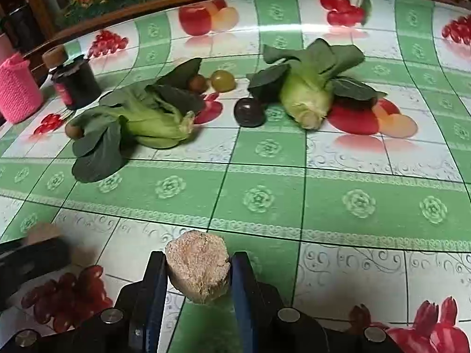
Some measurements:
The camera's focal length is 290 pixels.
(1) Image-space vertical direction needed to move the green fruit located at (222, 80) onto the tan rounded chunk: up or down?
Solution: down
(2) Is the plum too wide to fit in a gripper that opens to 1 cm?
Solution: yes
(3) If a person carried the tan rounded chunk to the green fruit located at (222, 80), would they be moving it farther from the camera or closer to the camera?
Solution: farther
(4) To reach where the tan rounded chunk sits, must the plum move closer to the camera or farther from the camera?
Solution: closer
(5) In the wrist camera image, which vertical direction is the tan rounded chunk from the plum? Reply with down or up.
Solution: down
